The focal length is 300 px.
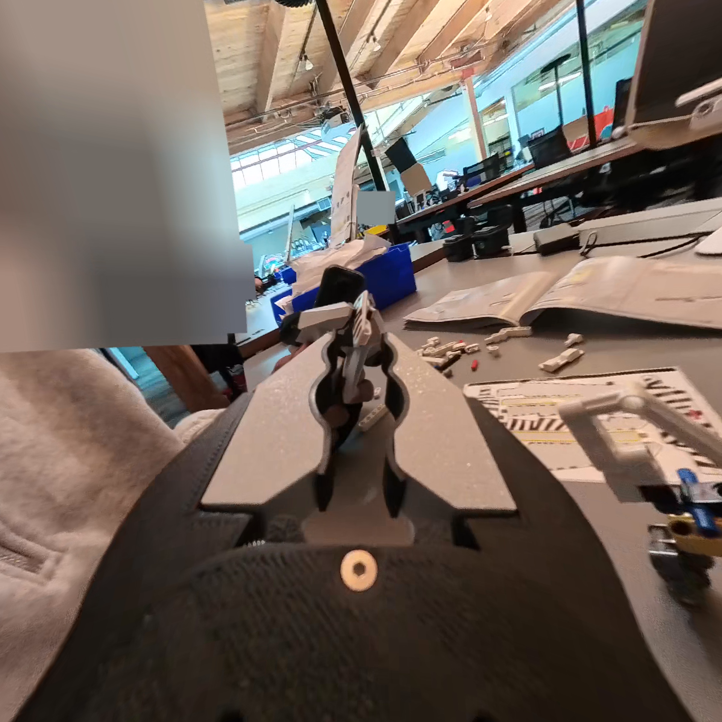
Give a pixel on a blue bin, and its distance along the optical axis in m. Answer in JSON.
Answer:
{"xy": [387, 273], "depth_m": 0.621}

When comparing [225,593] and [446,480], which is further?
[446,480]

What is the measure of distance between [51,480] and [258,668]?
215 mm

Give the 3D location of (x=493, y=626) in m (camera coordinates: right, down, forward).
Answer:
(0.019, 0.039, 0.044)

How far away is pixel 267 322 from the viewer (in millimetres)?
886

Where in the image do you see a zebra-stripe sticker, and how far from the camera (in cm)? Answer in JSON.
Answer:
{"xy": [361, 318], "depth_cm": 15.6}

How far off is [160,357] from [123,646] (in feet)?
6.466

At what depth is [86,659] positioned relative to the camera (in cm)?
4.4

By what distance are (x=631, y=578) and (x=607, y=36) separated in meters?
7.344

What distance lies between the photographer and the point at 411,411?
0.088 meters

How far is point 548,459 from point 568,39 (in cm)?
764.9

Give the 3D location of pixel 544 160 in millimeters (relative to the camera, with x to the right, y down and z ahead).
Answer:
(2059, -2249, 3402)

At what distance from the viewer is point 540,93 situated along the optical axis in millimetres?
4978

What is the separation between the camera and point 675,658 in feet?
0.341

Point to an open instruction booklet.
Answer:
(547, 293)

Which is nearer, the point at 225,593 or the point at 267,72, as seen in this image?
the point at 225,593

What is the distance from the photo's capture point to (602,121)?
3.362 m

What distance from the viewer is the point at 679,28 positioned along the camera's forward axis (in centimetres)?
28.6

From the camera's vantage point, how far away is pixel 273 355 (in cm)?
66.0

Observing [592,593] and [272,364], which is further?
[272,364]
